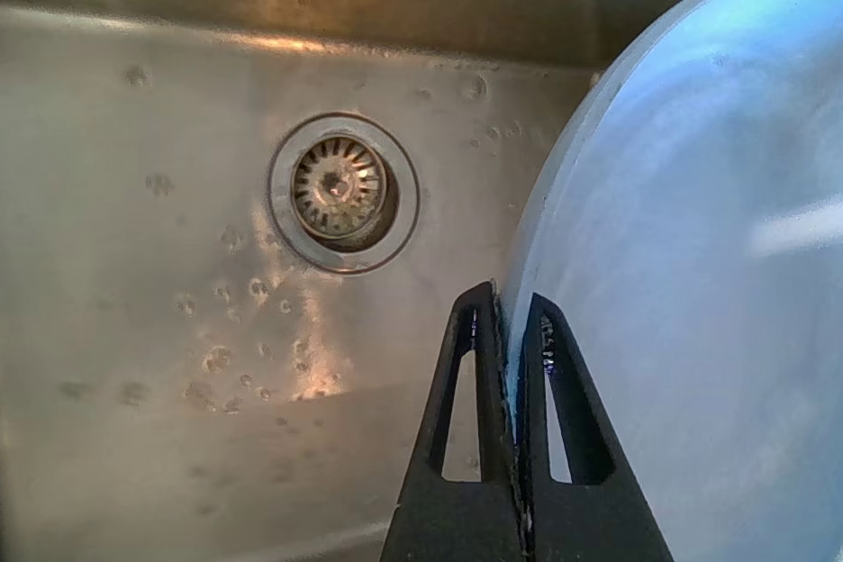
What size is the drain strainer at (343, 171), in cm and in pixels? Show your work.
True size ~ 12.0 cm
Edge pixels: (343, 115), (343, 272)
Apparent size = 272 - 115 = 157 px
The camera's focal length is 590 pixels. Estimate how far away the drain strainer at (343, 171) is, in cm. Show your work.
Depth = focal length * true size / apparent size = 590 * 12.0 / 157 = 45.1 cm
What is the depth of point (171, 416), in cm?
40.6
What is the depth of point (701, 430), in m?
0.195
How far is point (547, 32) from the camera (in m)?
0.468
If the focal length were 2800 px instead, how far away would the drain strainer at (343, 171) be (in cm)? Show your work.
Depth = focal length * true size / apparent size = 2800 * 12.0 / 157 = 214.0 cm
